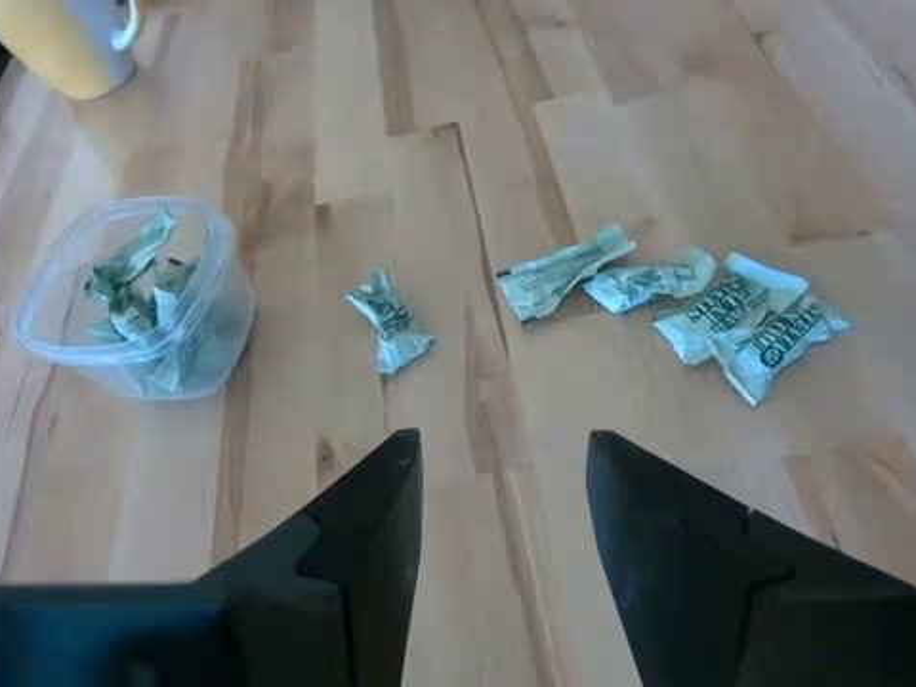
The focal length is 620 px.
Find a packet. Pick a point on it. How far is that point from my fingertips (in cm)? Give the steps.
Where the fingertips would meet: pixel (507, 458), depth ≈ 11.0 cm
Packet: pixel (541, 279), depth ≈ 28.1 cm
Ahead = object depth − fingertip depth = 28.1 − 11.0 = 17.1 cm
Right of the fingertips ≈ 3.1 cm
Down from the fingertips ≈ -5.1 cm
Distance = √(ahead² + right² + down²) = √(17.1² + 3.1² + (-5.1)²) = 18.1 cm
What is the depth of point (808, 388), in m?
0.23
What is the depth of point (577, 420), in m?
0.25
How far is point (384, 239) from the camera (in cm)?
31.9
